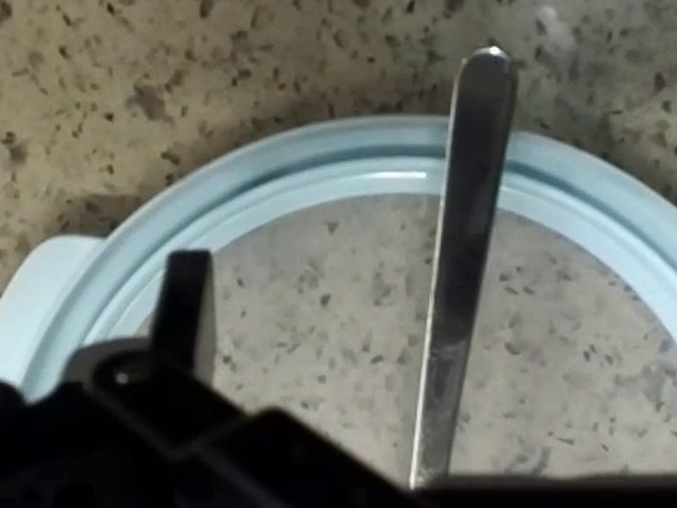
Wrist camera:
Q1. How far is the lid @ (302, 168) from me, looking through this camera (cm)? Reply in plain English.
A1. In camera coordinates, the lid @ (302, 168) has a depth of 20.2 cm.

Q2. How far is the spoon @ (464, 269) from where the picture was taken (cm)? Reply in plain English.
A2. Along the camera's viewing axis, the spoon @ (464, 269) is 19.6 cm out.

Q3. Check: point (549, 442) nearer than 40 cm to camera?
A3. yes

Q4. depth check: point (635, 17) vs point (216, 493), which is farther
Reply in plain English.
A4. When point (635, 17) and point (216, 493) are compared by camera distance, the farther is point (635, 17).

